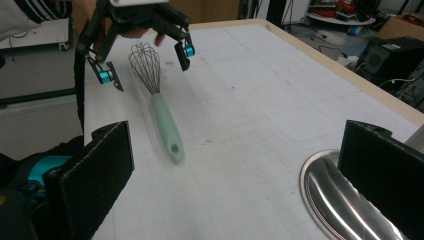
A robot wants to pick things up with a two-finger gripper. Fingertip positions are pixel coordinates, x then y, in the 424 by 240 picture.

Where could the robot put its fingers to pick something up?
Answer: [[151, 132], [182, 125]]

